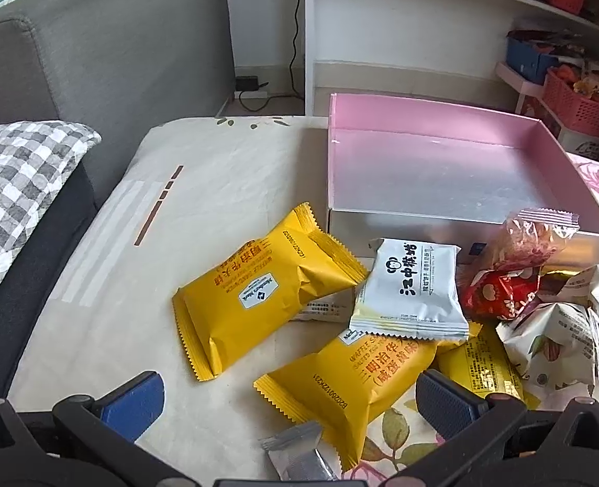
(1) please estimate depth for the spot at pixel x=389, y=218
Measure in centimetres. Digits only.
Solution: 26.6
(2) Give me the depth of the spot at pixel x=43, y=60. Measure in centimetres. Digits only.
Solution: 33.5
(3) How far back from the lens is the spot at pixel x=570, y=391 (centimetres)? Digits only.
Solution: 18.1
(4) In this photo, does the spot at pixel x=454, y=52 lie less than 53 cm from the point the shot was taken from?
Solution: no
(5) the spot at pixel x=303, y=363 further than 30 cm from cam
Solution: no
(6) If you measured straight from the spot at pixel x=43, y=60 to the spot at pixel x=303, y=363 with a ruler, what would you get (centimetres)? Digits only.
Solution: 42.2
